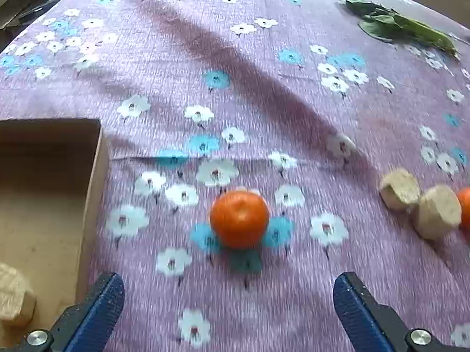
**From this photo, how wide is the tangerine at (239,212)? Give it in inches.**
around 1.3 inches

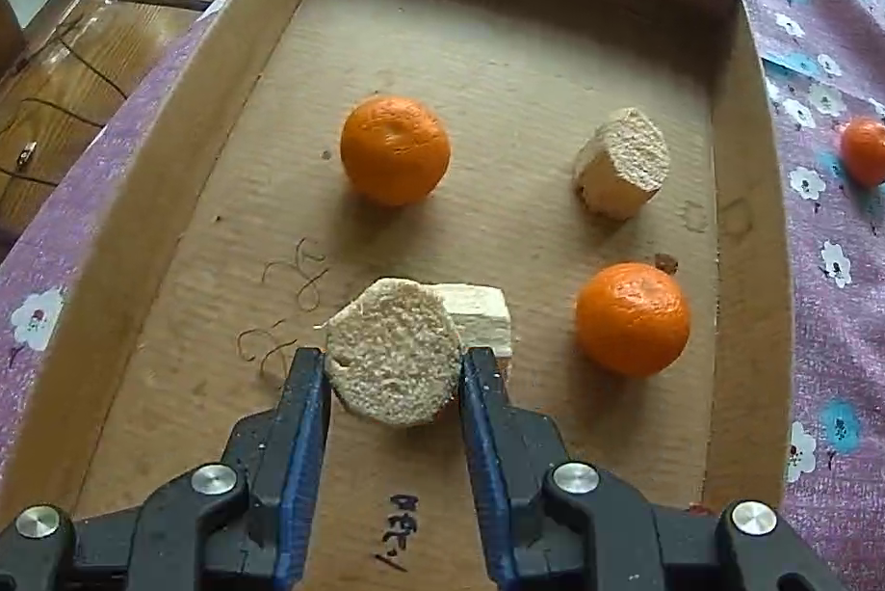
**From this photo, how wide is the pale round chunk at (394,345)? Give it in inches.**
around 1.1 inches

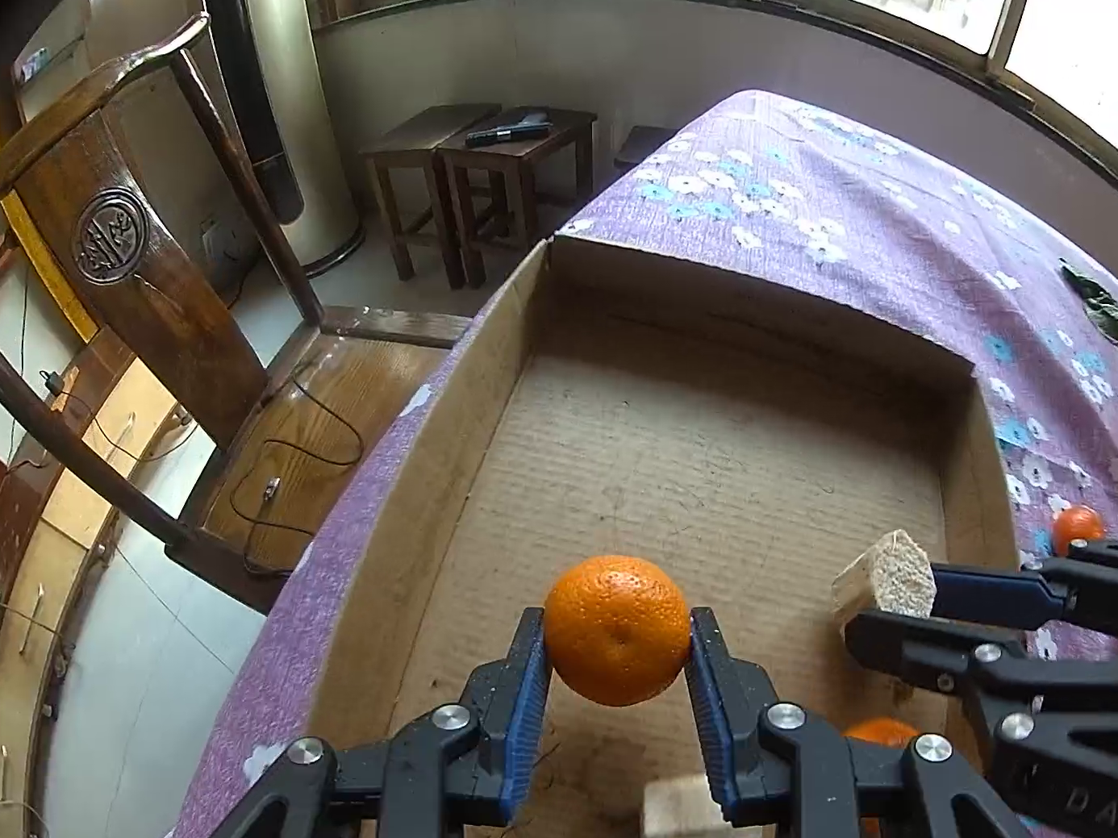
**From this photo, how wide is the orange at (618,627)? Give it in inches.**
around 1.3 inches

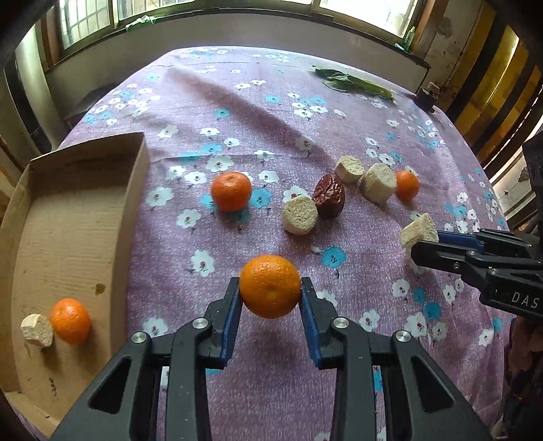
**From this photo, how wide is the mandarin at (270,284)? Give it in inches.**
around 1.3 inches

